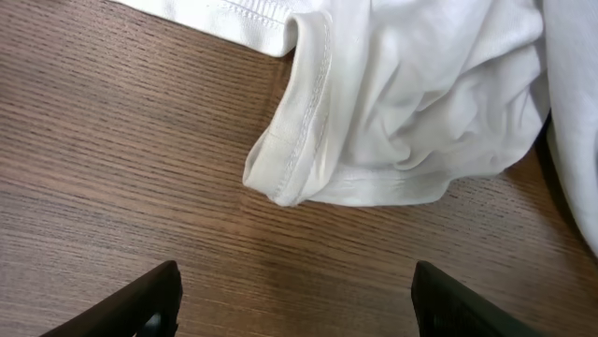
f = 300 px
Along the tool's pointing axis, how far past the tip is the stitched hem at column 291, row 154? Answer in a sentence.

Measured along the approach axis, the fingertips are short of the stitched hem at column 291, row 154 by 2.3 inches.

